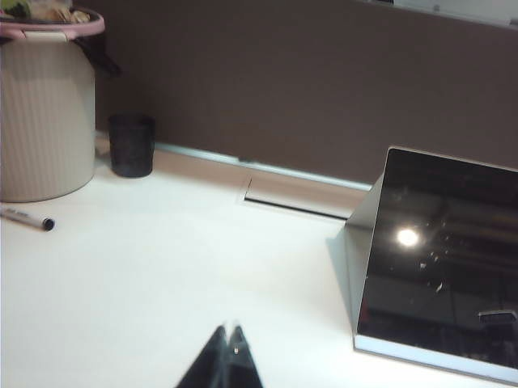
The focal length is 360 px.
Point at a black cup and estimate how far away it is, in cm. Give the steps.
Location: (132, 129)
Opposite edges: (131, 113), (131, 177)
Size in the image = 177 - 113 = 64 px
Actual size ≈ 11.5 cm
Depth = focal length · actual size / size in the image = 360 · 11.5 / 64 = 64.7 cm
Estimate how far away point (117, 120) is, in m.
0.64
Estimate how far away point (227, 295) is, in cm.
45.4
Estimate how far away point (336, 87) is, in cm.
64.6
